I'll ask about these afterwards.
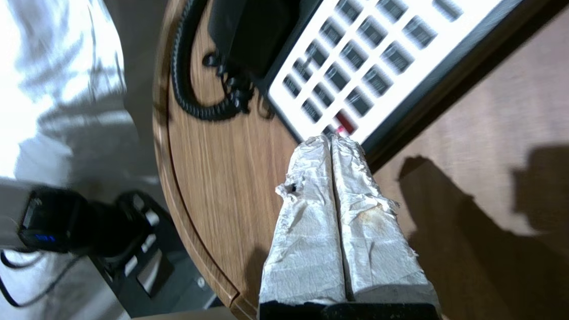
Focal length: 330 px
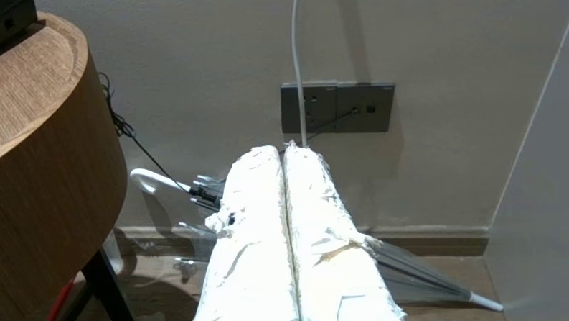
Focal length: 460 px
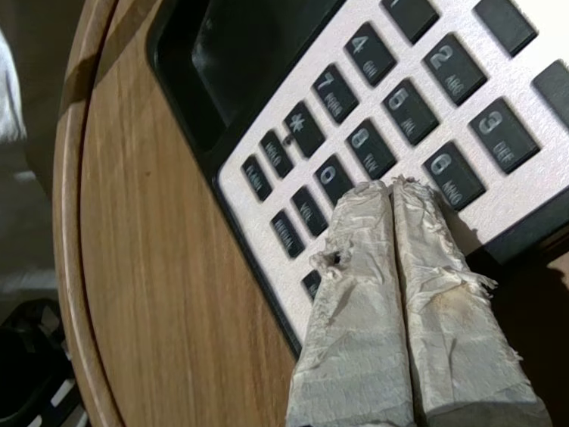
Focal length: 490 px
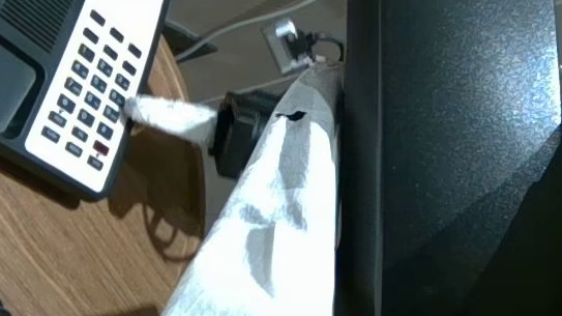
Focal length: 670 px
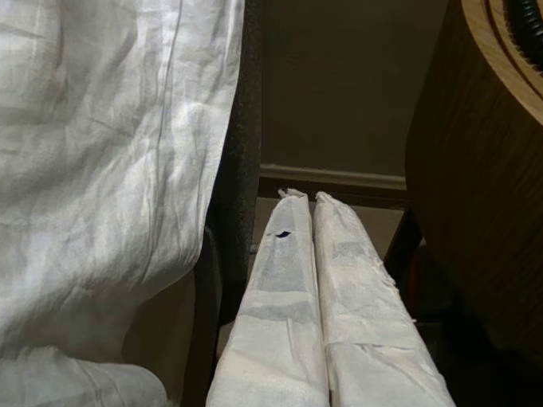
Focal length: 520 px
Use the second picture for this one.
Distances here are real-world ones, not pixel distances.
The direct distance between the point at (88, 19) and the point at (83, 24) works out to 12mm.
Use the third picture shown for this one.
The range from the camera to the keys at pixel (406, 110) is 130mm.
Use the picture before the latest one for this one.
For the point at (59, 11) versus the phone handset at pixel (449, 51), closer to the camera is the phone handset at pixel (449, 51).
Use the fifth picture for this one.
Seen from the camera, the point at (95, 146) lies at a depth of 230mm.
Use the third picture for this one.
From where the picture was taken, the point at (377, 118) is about 137mm away.
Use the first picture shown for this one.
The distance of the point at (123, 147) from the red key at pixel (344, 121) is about 501mm.
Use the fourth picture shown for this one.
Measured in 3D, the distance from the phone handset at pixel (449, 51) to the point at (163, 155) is 584mm.
